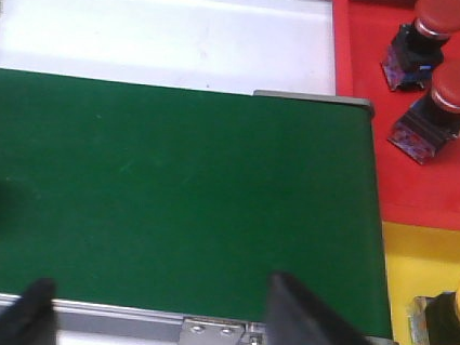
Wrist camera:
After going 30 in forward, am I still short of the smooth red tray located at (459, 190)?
no

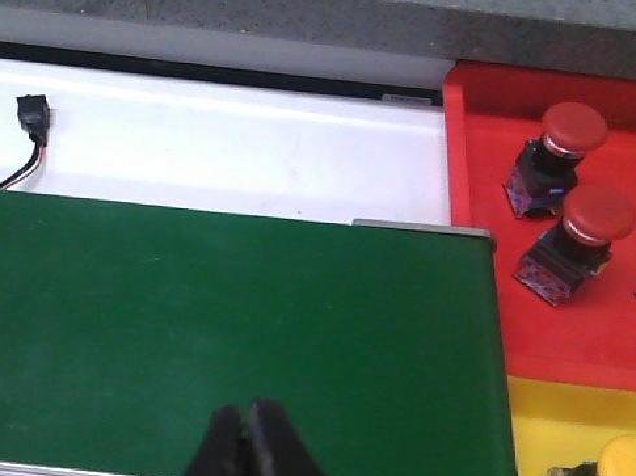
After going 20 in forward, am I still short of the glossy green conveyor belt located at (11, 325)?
no

